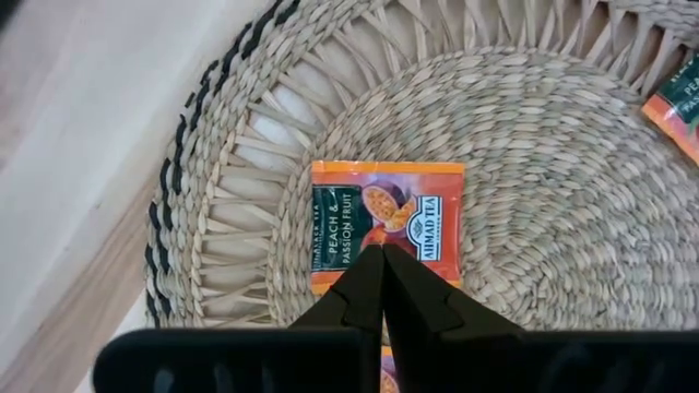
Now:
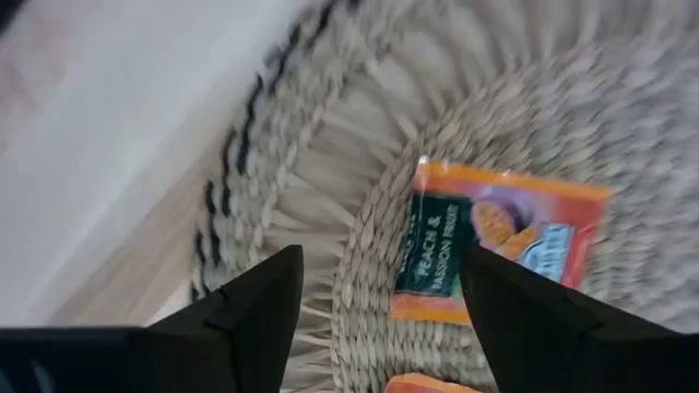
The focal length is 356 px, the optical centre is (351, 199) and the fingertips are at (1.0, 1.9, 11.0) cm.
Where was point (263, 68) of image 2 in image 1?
[185, 110]
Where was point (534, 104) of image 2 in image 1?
[395, 108]
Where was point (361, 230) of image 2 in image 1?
[280, 225]
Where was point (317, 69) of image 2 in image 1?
[225, 104]
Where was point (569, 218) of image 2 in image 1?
[439, 190]
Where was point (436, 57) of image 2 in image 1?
[315, 83]
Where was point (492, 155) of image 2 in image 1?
[371, 151]
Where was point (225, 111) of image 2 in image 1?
[159, 147]
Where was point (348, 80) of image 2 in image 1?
[251, 109]
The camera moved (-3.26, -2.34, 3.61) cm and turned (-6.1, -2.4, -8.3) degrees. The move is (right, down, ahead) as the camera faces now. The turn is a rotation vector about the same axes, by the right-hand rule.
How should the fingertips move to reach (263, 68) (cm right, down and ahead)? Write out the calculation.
Match in image 1: (185, 110)
Lens distortion: small
With the camera's turn undone = (185, 110) rotated by (6.1, 2.4, 8.3) degrees = (215, 48)
Shift in x = 215 − 263 = -48 px
Pixels from centre = 215 − 351 = -136 px
Depth = (focal length × move right − pixels from centre × move ahead) / shift = (356 × (-3.26) − (-136) × 3.61) / (-48) = (-1160.56 − (-490.96)) / (-48) = -669.6 / (-48) = 14.0 cm
Right of the camera = (x − centre x) × depth / focal length = (263 − 351) × 14.0 / 356 = -3.5 cm
Down from the camera = (y − centre y) × depth / focal length = (68 − 199) × 14.0 / 356 = -5.2 cm
From the fingertips = (right, down, depth) − fingertips = (-3.5, -5.2, 14.0) − (1.0, 1.9, 11.0) = (-4.5, -7.1, 3.0) cm
Would closing now pinch that exact spot? no
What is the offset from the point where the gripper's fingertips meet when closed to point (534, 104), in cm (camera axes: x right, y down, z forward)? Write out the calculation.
Match in image 1: (395, 108)
Lens distortion: small
With the camera's turn undone = (395, 108) rotated by (6.1, 2.4, 8.3) degrees = (428, 74)
Shift in x = 428 − 534 = -106 px
Pixels from centre = 428 − 351 = 77 px
Depth = (focal length × move right − pixels from centre × move ahead) / shift = (356 × (-3.26) − 77 × 3.61) / (-106) = (-1160.56 − 277.97) / (-106) = -1438.53 / (-106) = 13.6 cm
Right of the camera = (x − centre x) × depth / focal length = (534 − 351) × 13.6 / 356 = 7.0 cm
Down from the camera = (y − centre y) × depth / focal length = (104 − 199) × 13.6 / 356 = -3.6 cm
From the fingertips = (right, down, depth) − fingertips = (7.0, -3.6, 13.6) − (1.0, 1.9, 11.0) = (6.0, -5.5, 2.6) cm
Would closing now pinch that exact spot? no
